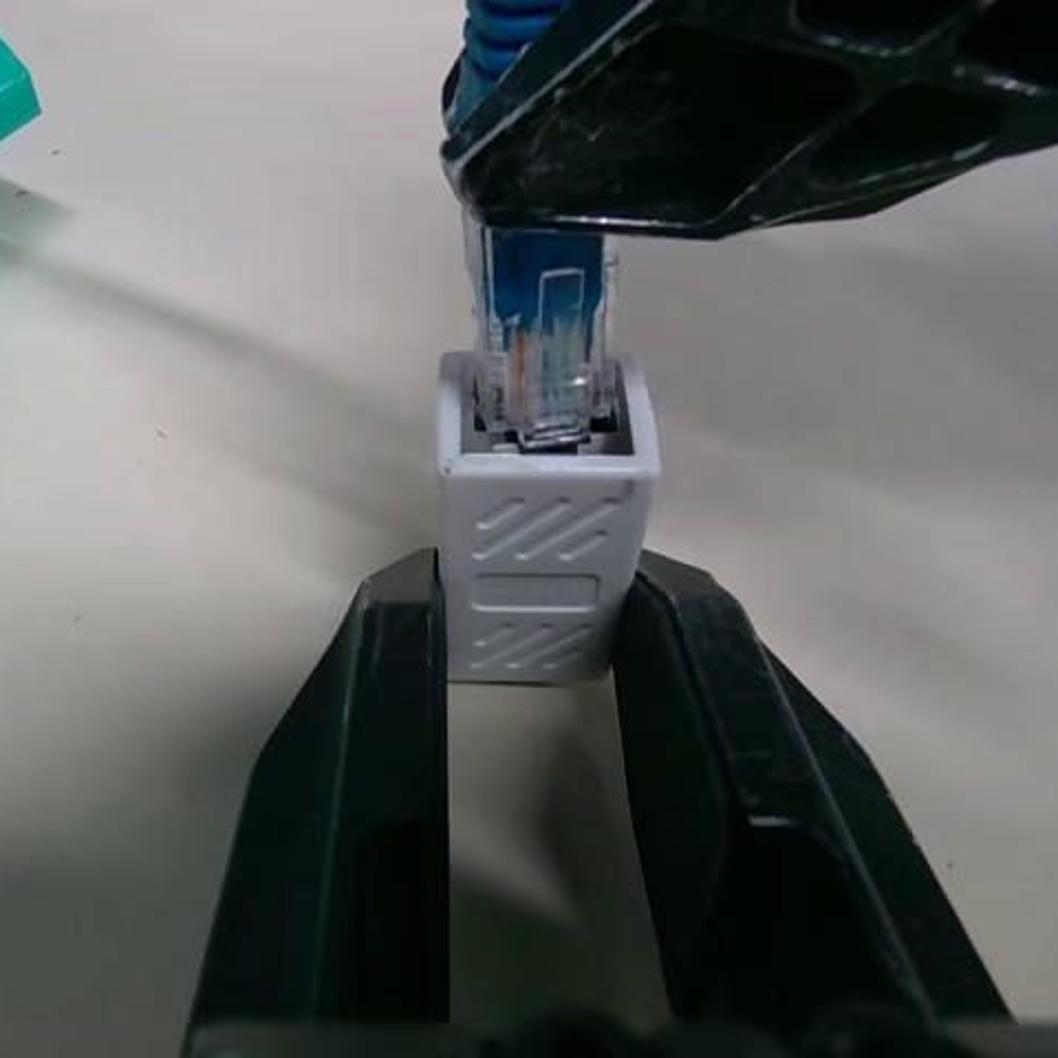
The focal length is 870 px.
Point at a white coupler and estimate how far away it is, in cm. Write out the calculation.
Pixel: (547, 532)
Endpoints: (444, 520), (646, 520)
Span in pixels = 646 - 444 = 202 px
True span ~ 1.9 cm
Distance = focal length * true span / span in pixels = 870 * 1.9 / 202 = 8.2 cm
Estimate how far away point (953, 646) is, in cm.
10.6
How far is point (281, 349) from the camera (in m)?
0.141
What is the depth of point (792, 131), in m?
0.061
